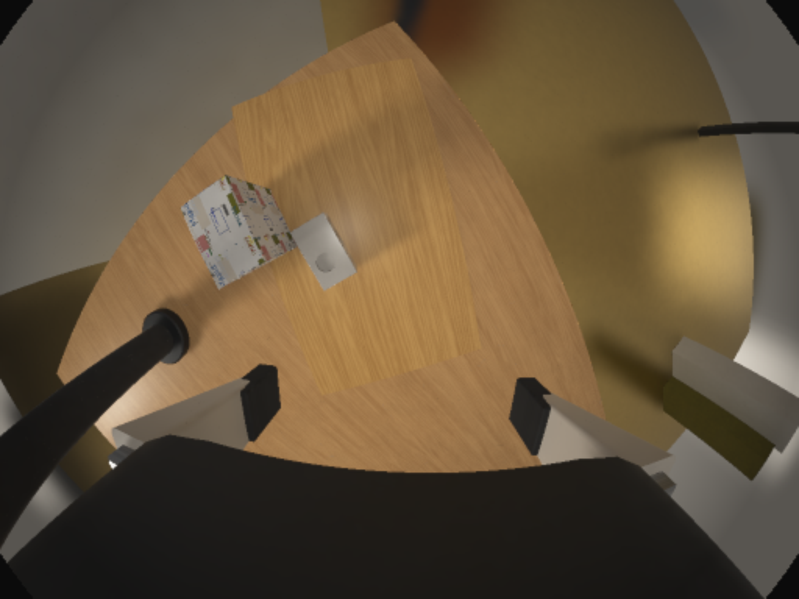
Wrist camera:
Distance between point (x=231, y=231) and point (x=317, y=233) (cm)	12.0 centimetres
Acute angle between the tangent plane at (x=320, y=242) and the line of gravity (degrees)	90 deg
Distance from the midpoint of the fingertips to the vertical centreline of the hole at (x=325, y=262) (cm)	5.1 centimetres
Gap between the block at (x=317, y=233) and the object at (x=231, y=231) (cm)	0.8 centimetres
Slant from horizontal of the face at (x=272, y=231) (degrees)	90 deg
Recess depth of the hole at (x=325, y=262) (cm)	0.6 centimetres
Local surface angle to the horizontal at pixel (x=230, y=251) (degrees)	0 deg
